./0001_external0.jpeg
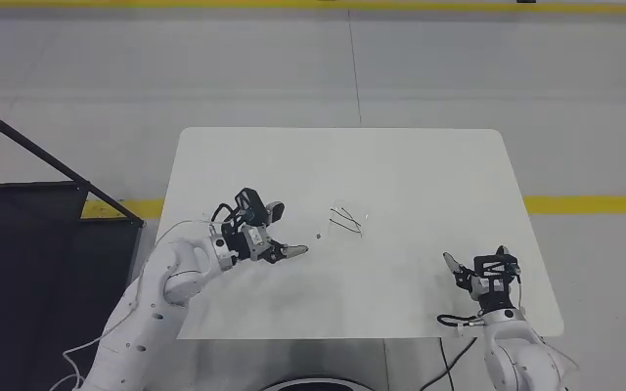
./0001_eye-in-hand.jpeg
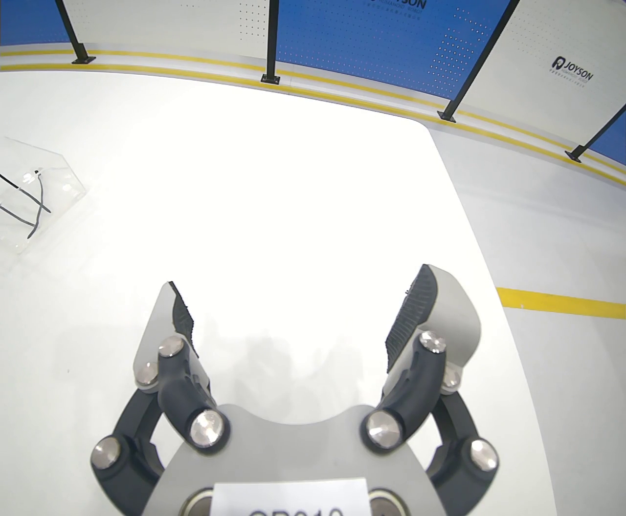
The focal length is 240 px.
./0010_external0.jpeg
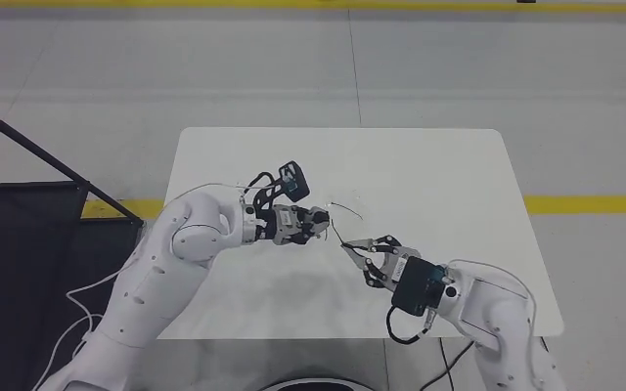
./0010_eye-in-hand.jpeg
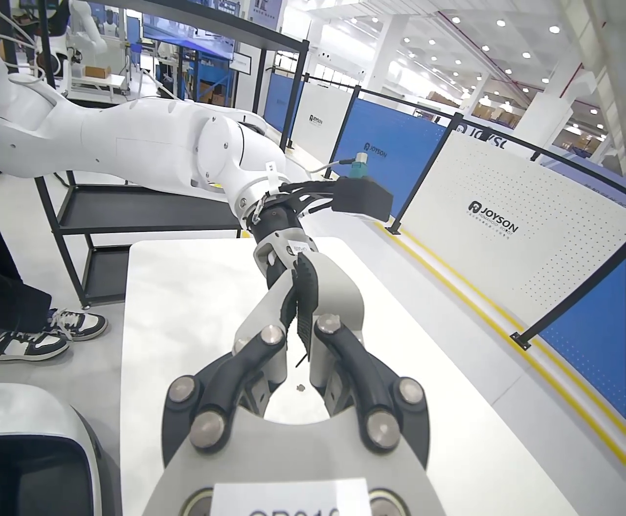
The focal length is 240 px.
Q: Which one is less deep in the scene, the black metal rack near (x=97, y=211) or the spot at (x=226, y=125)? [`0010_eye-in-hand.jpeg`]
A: the spot at (x=226, y=125)
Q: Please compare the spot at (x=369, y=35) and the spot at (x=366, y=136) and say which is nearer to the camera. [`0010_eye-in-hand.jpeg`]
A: the spot at (x=366, y=136)
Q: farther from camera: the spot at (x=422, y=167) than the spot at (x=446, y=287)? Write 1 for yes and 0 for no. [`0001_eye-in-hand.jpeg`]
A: 1
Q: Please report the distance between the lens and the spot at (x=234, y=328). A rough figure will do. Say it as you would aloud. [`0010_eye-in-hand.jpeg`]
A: forty-one centimetres
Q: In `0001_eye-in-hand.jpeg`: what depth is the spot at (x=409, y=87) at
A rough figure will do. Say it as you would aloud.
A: one hundred seventy-eight centimetres
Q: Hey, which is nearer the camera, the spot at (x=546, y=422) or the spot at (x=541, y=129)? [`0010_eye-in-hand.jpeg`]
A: the spot at (x=546, y=422)
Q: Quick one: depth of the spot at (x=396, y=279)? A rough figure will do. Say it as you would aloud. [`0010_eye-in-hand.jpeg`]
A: one hundred sixty-seven centimetres
